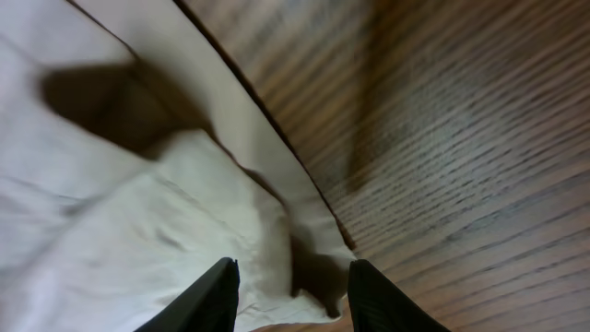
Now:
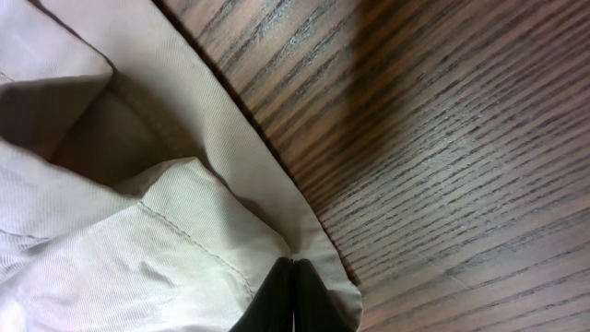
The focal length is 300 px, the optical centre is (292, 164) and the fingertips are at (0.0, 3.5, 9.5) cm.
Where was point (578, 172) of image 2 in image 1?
[566, 142]
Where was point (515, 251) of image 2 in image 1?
[510, 217]
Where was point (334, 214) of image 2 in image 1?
[344, 185]
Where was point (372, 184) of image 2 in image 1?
[380, 158]
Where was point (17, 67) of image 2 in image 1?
[54, 54]
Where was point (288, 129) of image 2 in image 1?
[303, 107]
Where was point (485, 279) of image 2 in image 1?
[482, 245]
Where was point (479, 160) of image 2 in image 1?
[477, 133]
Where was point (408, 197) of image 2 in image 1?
[413, 168]
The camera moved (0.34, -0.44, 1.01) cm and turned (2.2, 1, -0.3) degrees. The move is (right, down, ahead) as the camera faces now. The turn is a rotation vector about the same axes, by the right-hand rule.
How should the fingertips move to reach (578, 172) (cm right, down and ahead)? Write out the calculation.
Match in image 1: (566, 142)
Lens distortion: small
With the camera's turn undone = (566, 142) rotated by (-2.2, -1, 0.3) degrees = (556, 155)
Parallax in x = 556 − 578 = -22 px
Pixels from centre = 556 − 292 = 264 px
Depth = (focal length × move right − pixels from centre × move ahead) / parallax = (300 × 0.34 − 264 × 1.01) / (-22) = (102 − 266.64) / (-22) = -164.64 / (-22) = 7.5 cm
Right of the camera = (x − centre x) × depth / focal length = (578 − 292) × 7.5 / 300 = 7.2 cm
Down from the camera = (y − centre y) × depth / focal length = (172 − 164) × 7.5 / 300 = 0.2 cm
From the fingertips = (right, down, depth) − fingertips = (7.2, 0.2, 7.5) − (0.0, 3.5, 9.5) = (7.2, -3.3, -2.0) cm
Would the fingertips close on that exact spot? no
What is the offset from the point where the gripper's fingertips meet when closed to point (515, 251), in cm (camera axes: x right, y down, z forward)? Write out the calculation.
Match in image 1: (510, 217)
Lens distortion: small
With the camera's turn undone = (510, 217) rotated by (-2.2, -1, 0.3) degrees = (503, 229)
Parallax in y = 229 − 251 = -22 px
Pixels from centre = 229 − 164 = 65 px
Depth = (focal length × move down − pixels from centre × move ahead) / parallax = (300 × (-0.44) − 65 × 1.01) / (-22) = (-132 − 65.65) / (-22) = -197.65 / (-22) = 9.0 cm
Right of the camera = (x − centre x) × depth / focal length = (515 − 292) × 9.0 / 300 = 6.7 cm
Down from the camera = (y − centre y) × depth / focal length = (251 − 164) × 9.0 / 300 = 2.6 cm
From the fingertips = (right, down, depth) − fingertips = (6.7, 2.6, 9.0) − (0.0, 3.5, 9.5) = (6.7, -0.9, -0.5) cm
Would the fingertips close on that exact spot? no
